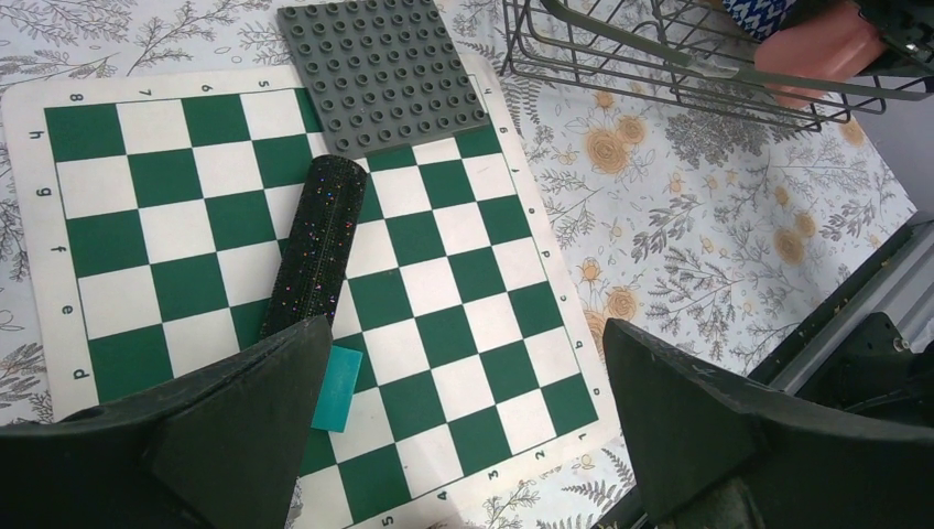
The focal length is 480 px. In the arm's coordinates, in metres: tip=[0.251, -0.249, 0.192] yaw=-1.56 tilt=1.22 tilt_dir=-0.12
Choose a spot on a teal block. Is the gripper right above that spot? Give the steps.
Teal block: pixel (337, 388)
Spot straight below the gripper: (376, 379)
Offset right in the picture ~ -0.025 m
Offset up in the picture ~ -0.008 m
Picture right, in the arm's axes = (cos(yaw), sin(yaw)) = (cos(-1.56), sin(-1.56)) = (0.011, -1.000)
Picture up, in the arm's axes = (-sin(yaw), cos(yaw)) = (1.000, 0.011)
Move = offset right * picture right + offset up * picture up = -0.025 * (0.011, -1.000) + (-0.008) * (1.000, 0.011) = (-0.008, 0.025) m
New position = tip + move = (0.251, -0.249) + (-0.008, 0.025) = (0.243, -0.224) m
Length of the move = sqrt((-0.008)**2 + 0.025**2) = 0.026 m
Lined up (within 0.02 m)? 0.026 >= 0.02, so no
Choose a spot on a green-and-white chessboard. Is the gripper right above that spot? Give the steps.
Green-and-white chessboard: pixel (198, 209)
Spot straight below the gripper: (376, 379)
Offset right in the picture ~ -0.121 m
Offset up in the picture ~ 0.101 m
Picture right, in the arm's axes = (cos(yaw), sin(yaw)) = (cos(-1.56), sin(-1.56)) = (0.011, -1.000)
Picture up, in the arm's axes = (-sin(yaw), cos(yaw)) = (1.000, 0.011)
Move = offset right * picture right + offset up * picture up = -0.121 * (0.011, -1.000) + 0.101 * (1.000, 0.011) = (0.100, 0.122) m
New position = tip + move = (0.251, -0.249) + (0.100, 0.122) = (0.351, -0.127) m
Length of the move = sqrt(0.100**2 + 0.122**2) = 0.158 m
Lined up (within 0.02 m)? 0.158 >= 0.02, so no
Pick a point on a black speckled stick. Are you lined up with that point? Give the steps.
Black speckled stick: pixel (314, 243)
Spot straight below the gripper: (376, 379)
Offset right in the picture ~ -0.047 m
Offset up in the picture ~ 0.076 m
Picture right, in the arm's axes = (cos(yaw), sin(yaw)) = (cos(-1.56), sin(-1.56)) = (0.011, -1.000)
Picture up, in the arm's axes = (-sin(yaw), cos(yaw)) = (1.000, 0.011)
Move = offset right * picture right + offset up * picture up = -0.047 * (0.011, -1.000) + 0.076 * (1.000, 0.011) = (0.075, 0.048) m
New position = tip + move = (0.251, -0.249) + (0.075, 0.048) = (0.326, -0.201) m
Length of the move = sqrt(0.075**2 + 0.048**2) = 0.089 m
Lined up (within 0.02 m)? 0.089 >= 0.02, so no
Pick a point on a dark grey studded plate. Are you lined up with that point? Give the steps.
Dark grey studded plate: pixel (380, 72)
Spot straight below the gripper: (376, 379)
Offset right in the picture ~ -0.015 m
Offset up in the picture ~ 0.226 m
Picture right, in the arm's axes = (cos(yaw), sin(yaw)) = (cos(-1.56), sin(-1.56)) = (0.011, -1.000)
Picture up, in the arm's axes = (-sin(yaw), cos(yaw)) = (1.000, 0.011)
Move = offset right * picture right + offset up * picture up = -0.015 * (0.011, -1.000) + 0.226 * (1.000, 0.011) = (0.226, 0.017) m
New position = tip + move = (0.251, -0.249) + (0.226, 0.017) = (0.477, -0.232) m
Length of the move = sqrt(0.226**2 + 0.017**2) = 0.227 m
Lined up (within 0.02 m)? 0.227 >= 0.02, so no
